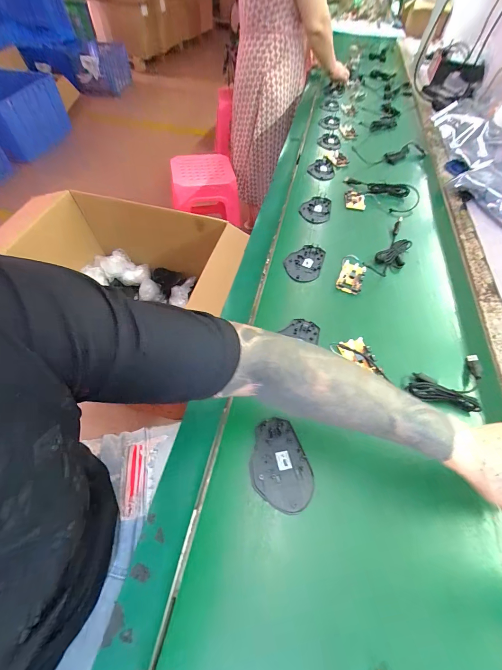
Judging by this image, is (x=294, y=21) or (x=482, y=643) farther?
(x=294, y=21)

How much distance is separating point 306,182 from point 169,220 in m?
0.419

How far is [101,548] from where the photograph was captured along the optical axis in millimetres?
402

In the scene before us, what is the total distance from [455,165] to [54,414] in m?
1.229

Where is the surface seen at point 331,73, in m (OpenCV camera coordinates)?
(0.349, -1.132, 1.243)

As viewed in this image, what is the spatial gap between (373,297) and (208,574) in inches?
20.71

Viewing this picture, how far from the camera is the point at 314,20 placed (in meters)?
1.024

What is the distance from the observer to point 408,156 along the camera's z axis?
91.0 cm

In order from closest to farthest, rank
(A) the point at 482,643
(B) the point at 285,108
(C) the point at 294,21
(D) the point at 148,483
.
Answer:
(A) the point at 482,643 < (D) the point at 148,483 < (C) the point at 294,21 < (B) the point at 285,108

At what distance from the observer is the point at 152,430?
1.825 feet

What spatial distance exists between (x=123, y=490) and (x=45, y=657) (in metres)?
0.183

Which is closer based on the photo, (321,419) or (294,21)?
(321,419)

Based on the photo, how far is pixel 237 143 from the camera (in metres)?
1.369

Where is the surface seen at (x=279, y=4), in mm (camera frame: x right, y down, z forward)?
(101, -1179, 1027)

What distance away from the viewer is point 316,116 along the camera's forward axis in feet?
3.717

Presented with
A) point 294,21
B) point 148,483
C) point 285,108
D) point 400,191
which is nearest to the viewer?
point 148,483

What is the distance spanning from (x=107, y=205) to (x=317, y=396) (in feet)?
3.135

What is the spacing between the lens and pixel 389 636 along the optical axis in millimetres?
336

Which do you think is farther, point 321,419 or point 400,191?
point 400,191

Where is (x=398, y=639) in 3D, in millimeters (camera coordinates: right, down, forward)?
(171, 353, 333)

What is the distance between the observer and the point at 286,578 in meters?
0.397

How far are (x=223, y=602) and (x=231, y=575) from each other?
0.029 m

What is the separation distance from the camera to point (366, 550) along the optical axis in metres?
0.393
